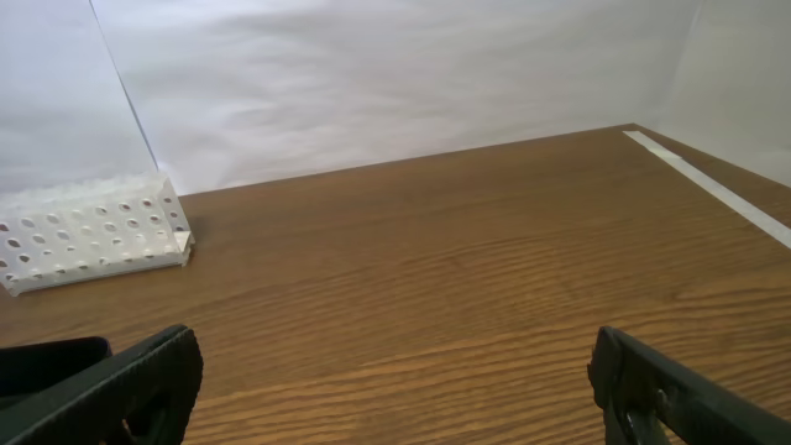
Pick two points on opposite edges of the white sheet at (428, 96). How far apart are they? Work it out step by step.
True size ≈ 82.2 cm
Edge pixels: (131, 96), (663, 96)
Size in pixels = 663 - 131 = 532 px
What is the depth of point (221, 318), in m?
0.372
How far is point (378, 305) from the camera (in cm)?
37.0
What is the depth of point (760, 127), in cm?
62.2
